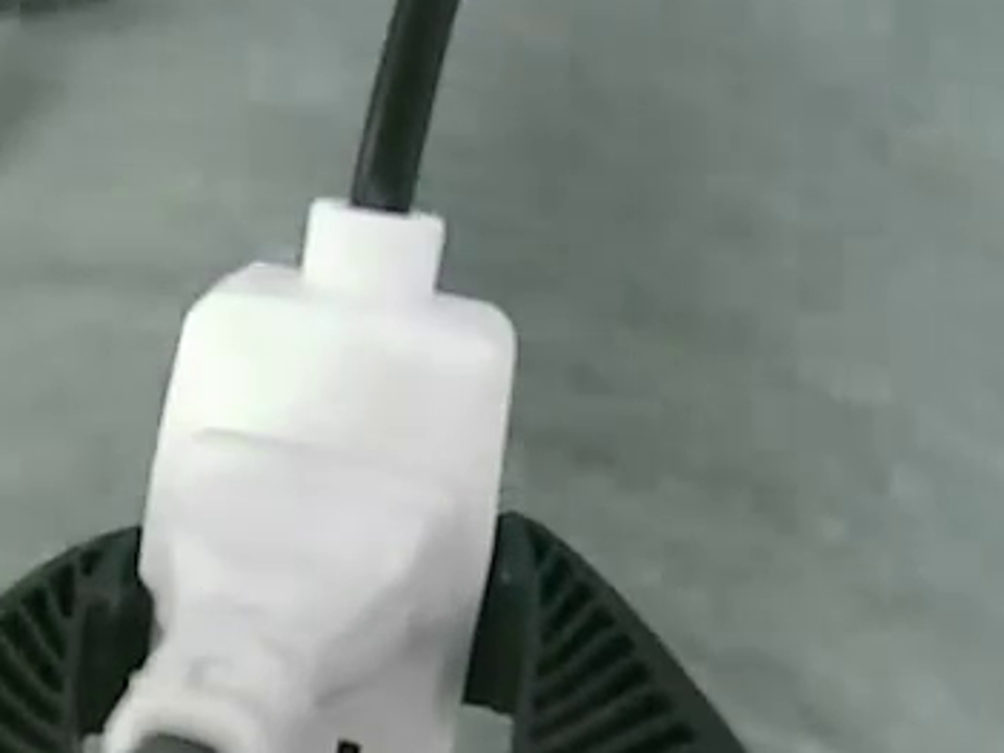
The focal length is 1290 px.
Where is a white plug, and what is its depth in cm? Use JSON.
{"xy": [330, 445], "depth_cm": 12.1}
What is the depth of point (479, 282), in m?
0.244
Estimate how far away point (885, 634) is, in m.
0.241
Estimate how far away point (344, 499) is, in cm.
11.8
